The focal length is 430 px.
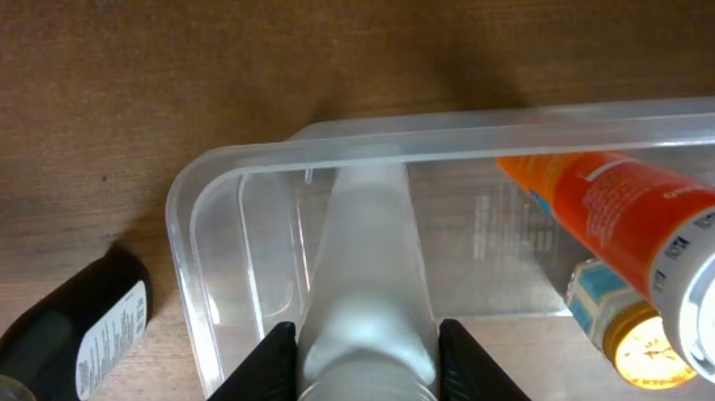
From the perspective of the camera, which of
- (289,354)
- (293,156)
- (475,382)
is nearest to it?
(475,382)

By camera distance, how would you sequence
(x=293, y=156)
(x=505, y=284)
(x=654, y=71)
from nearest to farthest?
1. (x=293, y=156)
2. (x=654, y=71)
3. (x=505, y=284)

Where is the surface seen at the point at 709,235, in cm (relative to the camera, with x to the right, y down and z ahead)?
(5.8, 0.6, 6.7)

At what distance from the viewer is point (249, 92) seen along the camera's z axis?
0.20 m

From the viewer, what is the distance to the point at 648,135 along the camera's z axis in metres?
0.10

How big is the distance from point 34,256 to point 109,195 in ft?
0.20

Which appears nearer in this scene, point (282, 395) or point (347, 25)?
point (282, 395)

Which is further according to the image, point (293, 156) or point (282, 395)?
point (293, 156)

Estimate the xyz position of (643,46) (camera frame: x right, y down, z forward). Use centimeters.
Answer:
(12.8, -6.9, 18.3)

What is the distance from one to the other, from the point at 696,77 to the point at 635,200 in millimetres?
144

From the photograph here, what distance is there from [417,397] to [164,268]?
0.653 feet

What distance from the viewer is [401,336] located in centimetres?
8.1

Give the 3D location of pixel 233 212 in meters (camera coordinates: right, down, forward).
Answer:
(-0.041, 0.004, 0.140)

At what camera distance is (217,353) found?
0.13 metres

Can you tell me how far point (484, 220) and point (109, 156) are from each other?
19.2cm

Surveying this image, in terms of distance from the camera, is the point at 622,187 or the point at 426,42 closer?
the point at 622,187

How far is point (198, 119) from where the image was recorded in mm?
208

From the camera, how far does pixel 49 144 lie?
0.22 metres

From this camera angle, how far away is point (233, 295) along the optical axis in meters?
0.14

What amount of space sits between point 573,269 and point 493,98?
0.330 feet

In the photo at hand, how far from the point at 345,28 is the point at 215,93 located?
69 millimetres

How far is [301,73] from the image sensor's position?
0.647 feet

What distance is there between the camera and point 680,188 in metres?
0.09
